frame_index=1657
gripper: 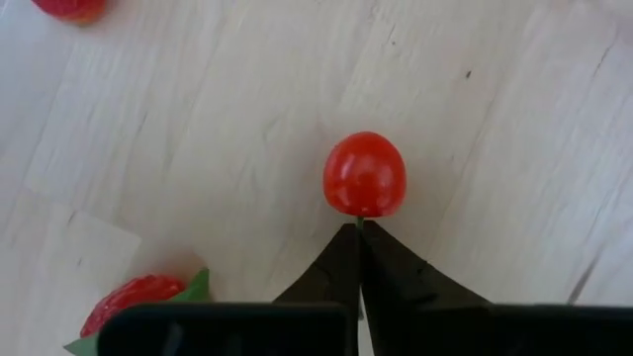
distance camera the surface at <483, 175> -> Looks like 4 inches.
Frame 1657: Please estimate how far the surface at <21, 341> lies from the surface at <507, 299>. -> ~6 inches
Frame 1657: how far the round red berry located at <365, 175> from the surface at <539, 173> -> ~2 inches
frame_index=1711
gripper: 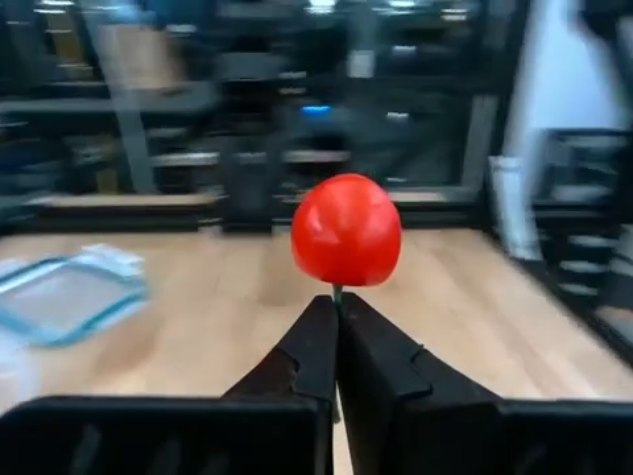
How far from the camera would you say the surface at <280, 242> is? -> The depth is 24 inches.
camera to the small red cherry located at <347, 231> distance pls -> Somewhere near 4 inches.
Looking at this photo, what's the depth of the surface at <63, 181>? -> Around 89 inches.
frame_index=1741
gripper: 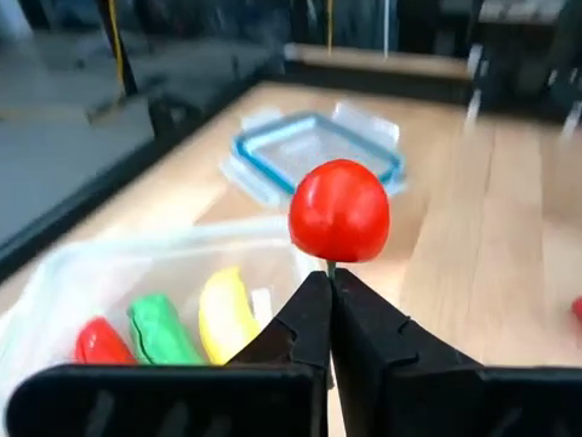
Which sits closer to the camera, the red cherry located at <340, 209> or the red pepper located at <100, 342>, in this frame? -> The red cherry is closer to the camera.
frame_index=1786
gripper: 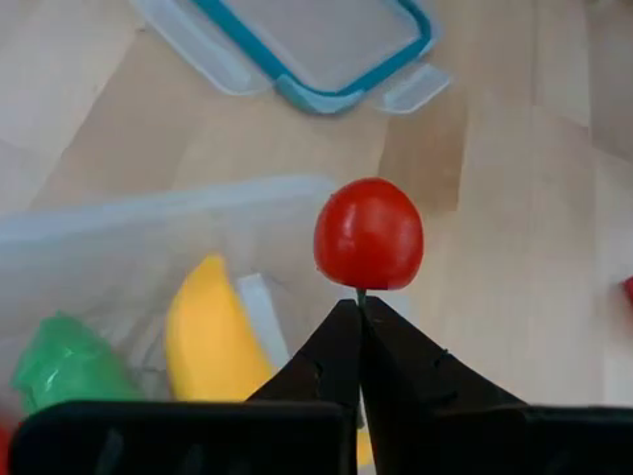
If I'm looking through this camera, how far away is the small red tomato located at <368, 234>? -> I'd estimate 3 inches.
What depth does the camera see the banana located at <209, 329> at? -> I'd estimate 6 inches.
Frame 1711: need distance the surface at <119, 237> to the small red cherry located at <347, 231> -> Straight line: 24 inches.
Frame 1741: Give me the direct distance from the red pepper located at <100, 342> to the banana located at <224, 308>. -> That's roughly 3 inches.
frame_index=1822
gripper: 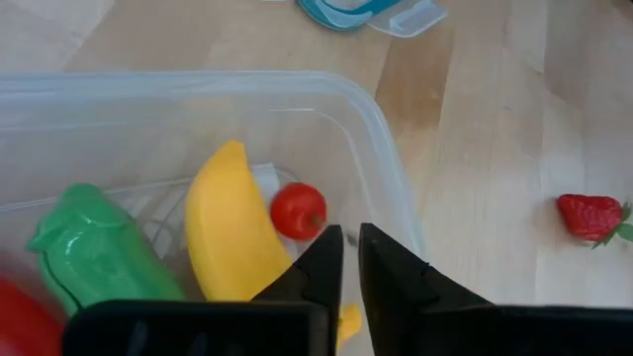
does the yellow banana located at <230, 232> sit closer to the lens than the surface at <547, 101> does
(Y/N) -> Y.
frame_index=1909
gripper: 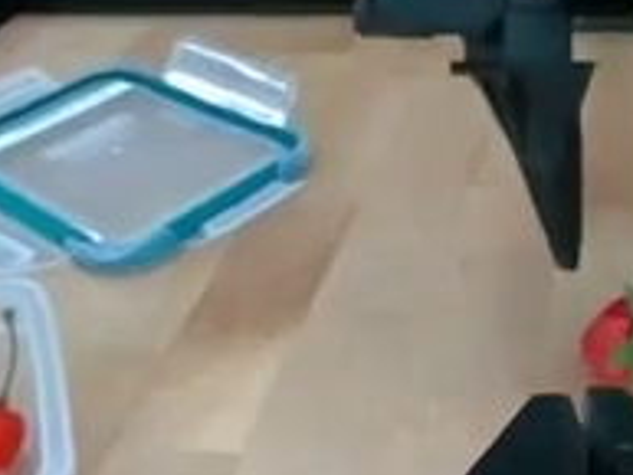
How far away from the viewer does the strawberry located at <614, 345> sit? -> 14 inches or so.
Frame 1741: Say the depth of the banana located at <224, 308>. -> 9 inches or so.
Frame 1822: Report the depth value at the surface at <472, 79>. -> I'd estimate 9 inches.
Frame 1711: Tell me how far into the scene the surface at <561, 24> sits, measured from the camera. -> Around 28 inches.
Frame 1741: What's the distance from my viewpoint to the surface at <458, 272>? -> Roughly 11 inches from the viewpoint.
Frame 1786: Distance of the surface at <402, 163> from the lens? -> The surface at <402, 163> sits about 9 inches away.
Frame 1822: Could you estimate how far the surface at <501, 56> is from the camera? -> Its depth is about 10 inches.
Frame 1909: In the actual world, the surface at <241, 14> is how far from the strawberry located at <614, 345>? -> 16 inches
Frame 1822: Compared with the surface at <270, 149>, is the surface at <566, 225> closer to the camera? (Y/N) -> N.
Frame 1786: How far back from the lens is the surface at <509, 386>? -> Around 8 inches.
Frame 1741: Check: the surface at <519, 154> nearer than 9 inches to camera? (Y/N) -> N.
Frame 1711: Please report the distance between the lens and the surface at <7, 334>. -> Roughly 15 inches.
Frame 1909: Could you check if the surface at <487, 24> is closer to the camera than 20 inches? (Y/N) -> Y.
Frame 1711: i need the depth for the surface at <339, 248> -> About 4 inches from the camera.
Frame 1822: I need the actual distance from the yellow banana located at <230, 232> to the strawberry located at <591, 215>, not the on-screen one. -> Just about 9 inches.
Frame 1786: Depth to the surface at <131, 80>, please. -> I'd say 8 inches.
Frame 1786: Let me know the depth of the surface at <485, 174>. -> Depth: 10 inches.
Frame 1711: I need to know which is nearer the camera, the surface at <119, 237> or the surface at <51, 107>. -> The surface at <119, 237> is closer to the camera.
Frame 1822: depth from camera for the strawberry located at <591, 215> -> Estimated at 8 inches.
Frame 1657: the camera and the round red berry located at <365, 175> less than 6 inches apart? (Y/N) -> Y.
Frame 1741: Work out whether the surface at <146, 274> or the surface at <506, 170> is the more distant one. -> the surface at <506, 170>
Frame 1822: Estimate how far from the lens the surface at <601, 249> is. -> Depth: 9 inches.
